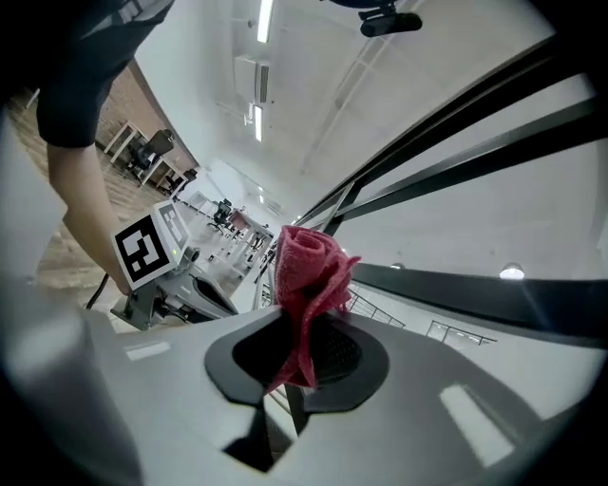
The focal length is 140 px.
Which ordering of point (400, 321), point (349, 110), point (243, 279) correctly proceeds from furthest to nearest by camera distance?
point (400, 321), point (349, 110), point (243, 279)

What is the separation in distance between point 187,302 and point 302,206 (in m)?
4.588

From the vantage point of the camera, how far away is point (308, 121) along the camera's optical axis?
8.806 ft

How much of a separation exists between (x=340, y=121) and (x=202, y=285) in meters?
3.315

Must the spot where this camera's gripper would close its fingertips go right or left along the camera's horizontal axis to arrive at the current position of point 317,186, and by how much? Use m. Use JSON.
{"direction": "right", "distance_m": 0.464}

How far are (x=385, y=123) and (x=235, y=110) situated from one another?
347.0 centimetres

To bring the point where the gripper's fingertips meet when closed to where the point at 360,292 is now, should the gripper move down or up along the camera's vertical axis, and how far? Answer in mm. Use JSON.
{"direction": "down", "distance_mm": 2158}

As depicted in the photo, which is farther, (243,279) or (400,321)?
(400,321)

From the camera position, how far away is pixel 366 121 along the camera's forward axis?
2.085 metres

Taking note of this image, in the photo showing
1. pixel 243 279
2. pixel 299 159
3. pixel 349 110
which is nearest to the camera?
pixel 243 279

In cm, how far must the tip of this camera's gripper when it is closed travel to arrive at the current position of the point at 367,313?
599.9

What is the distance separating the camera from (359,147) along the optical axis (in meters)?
2.677

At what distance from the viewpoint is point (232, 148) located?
408.4cm

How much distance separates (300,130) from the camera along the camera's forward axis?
2992 millimetres

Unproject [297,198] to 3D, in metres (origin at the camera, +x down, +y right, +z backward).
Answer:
(-1.215, -0.195, -4.564)

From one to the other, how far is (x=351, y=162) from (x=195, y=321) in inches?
149.37

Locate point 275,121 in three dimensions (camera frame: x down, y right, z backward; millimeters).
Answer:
(-2936, -708, -3033)

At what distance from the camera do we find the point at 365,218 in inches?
177.30

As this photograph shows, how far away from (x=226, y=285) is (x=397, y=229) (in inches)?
180.90

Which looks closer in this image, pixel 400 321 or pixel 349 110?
pixel 349 110

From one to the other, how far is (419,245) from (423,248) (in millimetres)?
163

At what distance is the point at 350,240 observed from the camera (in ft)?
15.710

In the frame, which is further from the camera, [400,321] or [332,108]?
[400,321]

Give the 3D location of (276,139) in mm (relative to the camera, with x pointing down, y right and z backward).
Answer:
(-2782, -769, -3603)

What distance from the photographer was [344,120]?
228.2 centimetres

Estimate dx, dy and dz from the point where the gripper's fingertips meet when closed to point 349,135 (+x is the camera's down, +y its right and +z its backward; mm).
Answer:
(-2152, 949, -2434)

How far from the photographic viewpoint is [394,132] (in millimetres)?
1970
